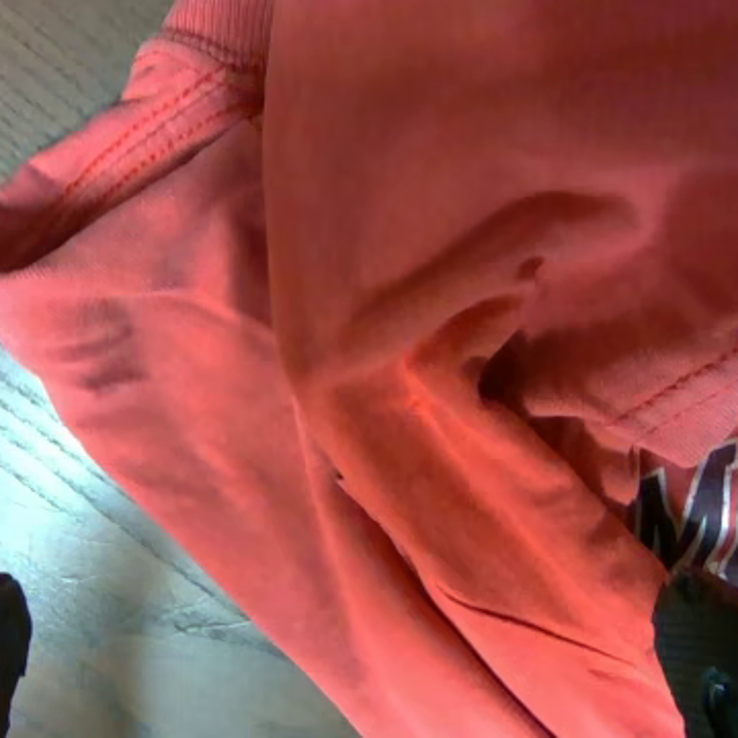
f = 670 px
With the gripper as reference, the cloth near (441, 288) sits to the right.
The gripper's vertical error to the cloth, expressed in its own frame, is 3 cm up.
